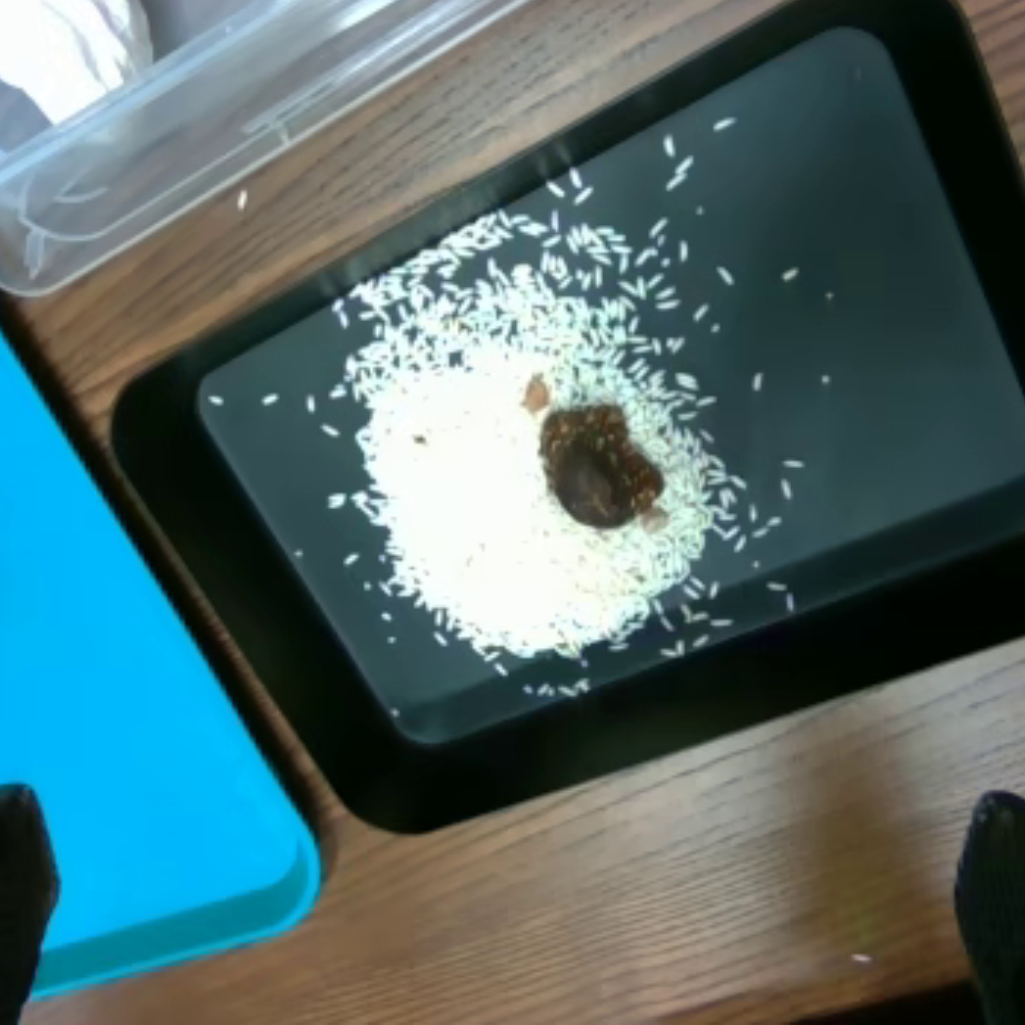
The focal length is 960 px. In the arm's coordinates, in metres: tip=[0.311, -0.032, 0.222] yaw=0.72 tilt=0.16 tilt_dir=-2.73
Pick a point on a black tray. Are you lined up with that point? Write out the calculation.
Black tray: pixel (961, 538)
Going straight down, the gripper lands at: (616, 342)
Gap right in the image ≈ 0.114 m
Gap up in the image ≈ -0.059 m
Image right, in the arm's axes = (cos(yaw), sin(yaw)) = (cos(0.72), sin(0.72)) = (0.752, 0.659)
Image up, in the arm's axes = (-sin(yaw), cos(yaw)) = (-0.659, 0.752)
Move = gap right · image right + gap up · image up = 0.114 · (0.752, 0.659) + (-0.059) · (-0.659, 0.752) = (0.125, 0.031) m
Goal = tip + move = (0.311, -0.032) + (0.125, 0.031) = (0.436, -0.001) m
Length of the move = √(0.125² + 0.031²) = 0.129 m
Lined up (within 0.02 m)? 0.129 ≥ 0.02, so no
